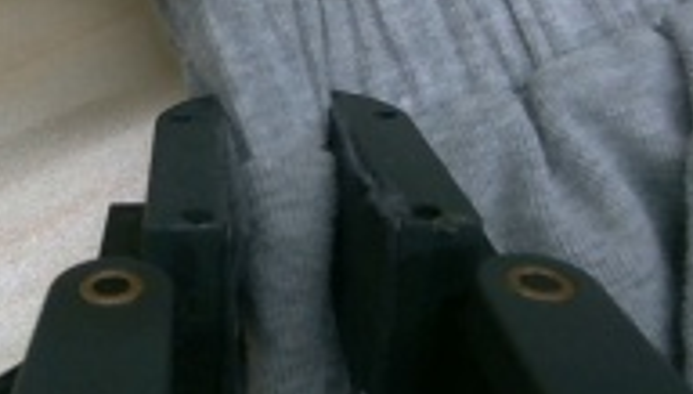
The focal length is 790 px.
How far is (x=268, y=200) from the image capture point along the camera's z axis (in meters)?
0.09

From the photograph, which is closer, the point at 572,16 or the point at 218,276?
the point at 218,276

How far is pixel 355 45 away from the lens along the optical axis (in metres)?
0.10

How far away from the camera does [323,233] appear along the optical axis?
91mm

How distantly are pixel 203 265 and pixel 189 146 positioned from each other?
0.058 feet

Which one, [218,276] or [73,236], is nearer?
[218,276]

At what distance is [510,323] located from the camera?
0.223ft

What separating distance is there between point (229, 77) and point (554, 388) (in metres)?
0.05

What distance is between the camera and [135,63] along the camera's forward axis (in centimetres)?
11.4

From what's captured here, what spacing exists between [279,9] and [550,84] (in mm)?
37

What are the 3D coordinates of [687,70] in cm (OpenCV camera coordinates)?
(4.5, -1.7, 11.3)

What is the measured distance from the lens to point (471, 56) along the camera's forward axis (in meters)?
0.11

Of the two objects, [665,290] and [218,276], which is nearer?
[218,276]

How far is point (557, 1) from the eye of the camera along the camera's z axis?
4.57 inches

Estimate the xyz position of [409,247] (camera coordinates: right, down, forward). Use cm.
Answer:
(0.5, 0.4, 7.5)

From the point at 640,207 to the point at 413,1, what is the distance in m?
0.04

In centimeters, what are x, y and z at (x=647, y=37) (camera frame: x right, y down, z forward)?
(4.1, -2.3, 11.6)

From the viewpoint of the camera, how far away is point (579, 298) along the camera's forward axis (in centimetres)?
7.2

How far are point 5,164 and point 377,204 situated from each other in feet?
0.20

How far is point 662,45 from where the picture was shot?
0.380 ft
